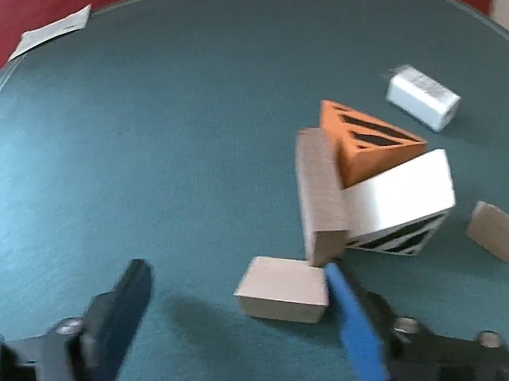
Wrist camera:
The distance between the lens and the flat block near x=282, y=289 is 4.1 in.
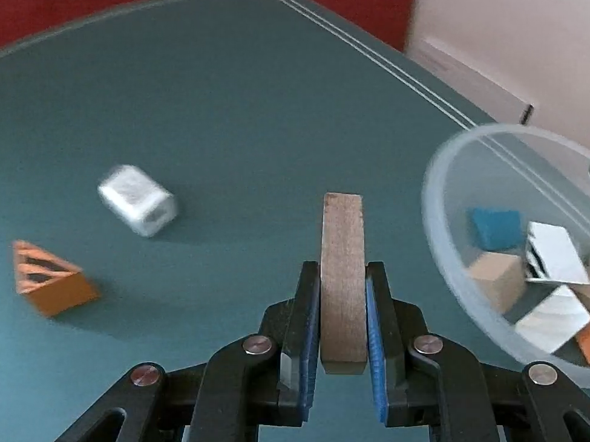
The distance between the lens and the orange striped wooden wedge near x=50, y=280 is 5.4 in.
